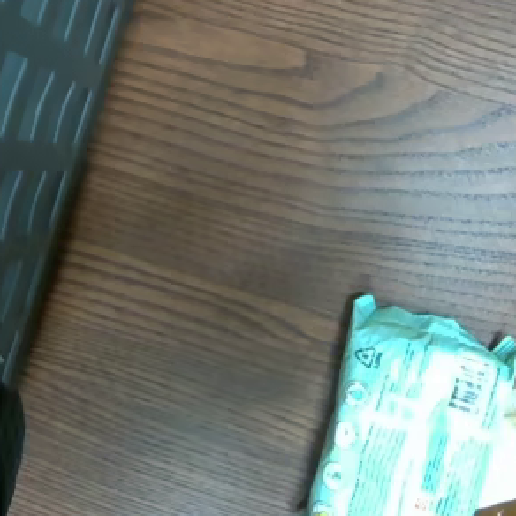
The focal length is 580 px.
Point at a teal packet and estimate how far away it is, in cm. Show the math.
Position in the image: (423, 380)
Edges: (337, 408), (492, 443)
Apparent size = √((492 - 337)² + (443 - 408)²) = 159 px
Physical size ≈ 7.0 cm
Depth = focal length · physical size / apparent size = 580 · 7.0 / 159 = 25.5 cm
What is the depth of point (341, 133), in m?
0.281
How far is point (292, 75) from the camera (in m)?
0.282
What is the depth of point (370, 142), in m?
0.280
